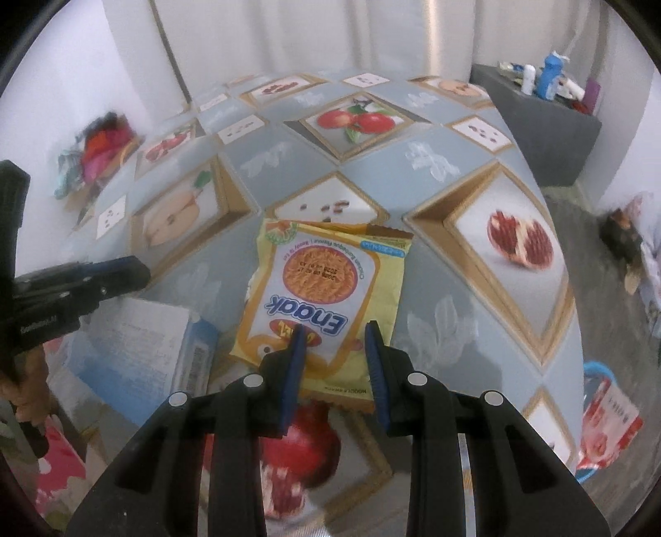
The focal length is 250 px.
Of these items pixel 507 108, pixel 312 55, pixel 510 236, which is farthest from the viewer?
pixel 312 55

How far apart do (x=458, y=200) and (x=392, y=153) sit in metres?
0.068

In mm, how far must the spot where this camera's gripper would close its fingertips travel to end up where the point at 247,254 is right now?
77

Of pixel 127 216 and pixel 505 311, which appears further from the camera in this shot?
pixel 127 216

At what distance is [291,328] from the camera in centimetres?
11.5

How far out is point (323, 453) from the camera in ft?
0.297

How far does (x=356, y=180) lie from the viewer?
0.561 feet

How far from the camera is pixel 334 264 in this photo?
12.8 centimetres

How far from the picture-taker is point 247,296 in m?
0.132

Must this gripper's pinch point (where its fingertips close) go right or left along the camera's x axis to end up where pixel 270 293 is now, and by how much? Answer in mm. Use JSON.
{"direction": "left", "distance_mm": 36}

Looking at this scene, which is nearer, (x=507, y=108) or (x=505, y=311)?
(x=505, y=311)

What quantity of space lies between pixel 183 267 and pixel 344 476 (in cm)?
15.7

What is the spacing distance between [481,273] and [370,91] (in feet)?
0.875

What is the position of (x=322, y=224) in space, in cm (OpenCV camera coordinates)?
(-0.9, -2.8, 14.6)

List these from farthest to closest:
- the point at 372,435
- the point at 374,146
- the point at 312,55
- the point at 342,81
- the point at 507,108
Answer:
the point at 312,55 > the point at 507,108 > the point at 342,81 > the point at 374,146 > the point at 372,435

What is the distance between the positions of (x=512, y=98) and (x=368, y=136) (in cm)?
63.0

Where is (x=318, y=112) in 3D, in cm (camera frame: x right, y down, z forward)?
(-2.2, -17.2, 23.6)

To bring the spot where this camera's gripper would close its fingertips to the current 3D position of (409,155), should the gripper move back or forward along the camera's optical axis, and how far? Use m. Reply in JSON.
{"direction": "forward", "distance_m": 0.052}

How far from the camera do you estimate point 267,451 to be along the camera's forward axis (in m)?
0.092

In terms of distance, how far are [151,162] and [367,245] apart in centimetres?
31.6

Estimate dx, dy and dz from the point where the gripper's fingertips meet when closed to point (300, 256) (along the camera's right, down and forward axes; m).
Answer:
(-0.021, -0.045, 0.004)

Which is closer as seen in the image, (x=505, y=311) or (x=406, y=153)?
(x=505, y=311)

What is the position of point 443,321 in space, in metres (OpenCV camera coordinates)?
(0.051, 0.024, 0.116)

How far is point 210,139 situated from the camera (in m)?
0.243

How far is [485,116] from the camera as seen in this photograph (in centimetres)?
21.4

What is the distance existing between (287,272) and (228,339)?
0.048 metres

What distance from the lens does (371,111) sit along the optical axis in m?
0.226
